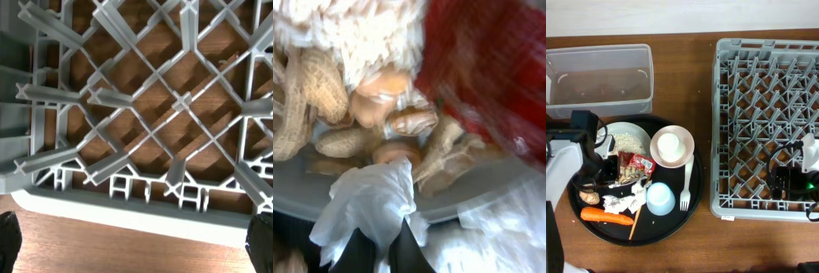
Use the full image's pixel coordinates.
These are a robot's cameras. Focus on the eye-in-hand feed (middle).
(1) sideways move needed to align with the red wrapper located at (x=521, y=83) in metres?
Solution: Right by 0.035 meters.
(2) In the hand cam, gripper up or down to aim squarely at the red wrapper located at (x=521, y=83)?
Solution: Up.
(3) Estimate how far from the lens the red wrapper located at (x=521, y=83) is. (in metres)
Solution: 0.061 meters.
